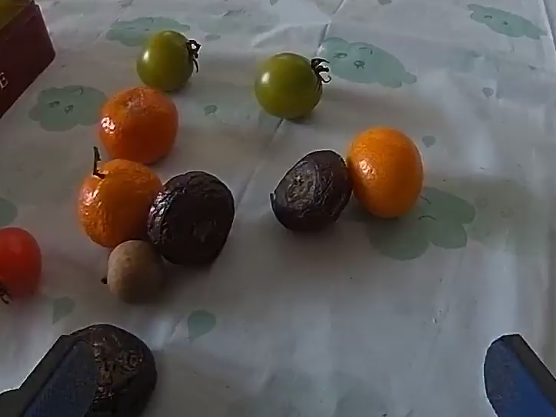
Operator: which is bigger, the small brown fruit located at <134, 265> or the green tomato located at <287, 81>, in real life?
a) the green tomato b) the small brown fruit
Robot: a)
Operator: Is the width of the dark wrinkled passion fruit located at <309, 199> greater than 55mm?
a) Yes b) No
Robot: b)
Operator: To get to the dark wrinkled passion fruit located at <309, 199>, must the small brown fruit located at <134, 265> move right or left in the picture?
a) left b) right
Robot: b)
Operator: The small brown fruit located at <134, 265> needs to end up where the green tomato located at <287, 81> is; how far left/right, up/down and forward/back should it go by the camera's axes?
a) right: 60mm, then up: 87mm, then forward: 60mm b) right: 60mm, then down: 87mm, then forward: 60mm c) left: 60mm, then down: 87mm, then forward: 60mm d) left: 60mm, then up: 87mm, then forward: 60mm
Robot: a)
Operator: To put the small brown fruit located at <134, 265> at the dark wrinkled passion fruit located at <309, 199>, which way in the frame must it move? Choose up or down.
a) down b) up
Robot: b)
